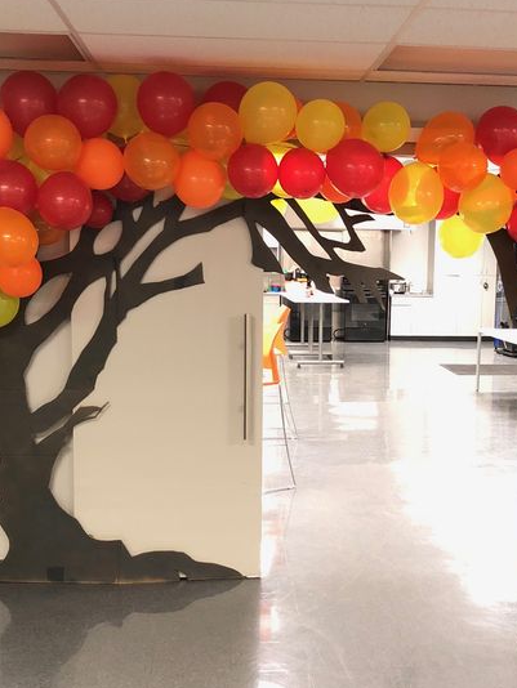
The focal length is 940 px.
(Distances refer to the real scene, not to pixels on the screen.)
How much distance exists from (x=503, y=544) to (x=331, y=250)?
6.26 feet

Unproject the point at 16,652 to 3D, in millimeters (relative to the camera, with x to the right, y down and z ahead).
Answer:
(-917, 1173, 3597)

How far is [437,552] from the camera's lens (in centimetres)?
482

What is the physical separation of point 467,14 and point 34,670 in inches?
107

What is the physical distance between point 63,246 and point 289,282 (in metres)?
10.6

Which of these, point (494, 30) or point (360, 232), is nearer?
point (494, 30)

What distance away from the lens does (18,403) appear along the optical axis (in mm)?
4271

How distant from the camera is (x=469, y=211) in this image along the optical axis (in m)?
3.86

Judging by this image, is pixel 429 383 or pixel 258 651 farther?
pixel 429 383

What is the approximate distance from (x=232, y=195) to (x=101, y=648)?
6.38 ft

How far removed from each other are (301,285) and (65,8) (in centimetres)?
1099

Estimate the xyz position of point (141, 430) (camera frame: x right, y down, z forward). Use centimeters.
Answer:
(-52, 39, 426)

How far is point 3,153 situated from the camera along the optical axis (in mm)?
3800

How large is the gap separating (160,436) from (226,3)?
6.51 ft

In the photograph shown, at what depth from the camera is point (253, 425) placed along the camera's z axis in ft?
13.9

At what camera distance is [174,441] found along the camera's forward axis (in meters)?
4.26

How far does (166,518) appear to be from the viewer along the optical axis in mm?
4295

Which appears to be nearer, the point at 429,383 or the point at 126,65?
the point at 126,65

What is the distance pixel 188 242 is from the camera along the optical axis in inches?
166

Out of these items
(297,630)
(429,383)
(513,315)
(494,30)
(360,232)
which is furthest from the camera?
(360,232)

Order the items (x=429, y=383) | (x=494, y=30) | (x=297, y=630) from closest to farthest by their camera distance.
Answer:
(x=494, y=30) < (x=297, y=630) < (x=429, y=383)

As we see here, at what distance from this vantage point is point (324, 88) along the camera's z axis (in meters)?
4.18

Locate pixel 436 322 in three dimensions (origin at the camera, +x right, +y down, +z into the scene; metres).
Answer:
(2.97, -0.35, 15.57)
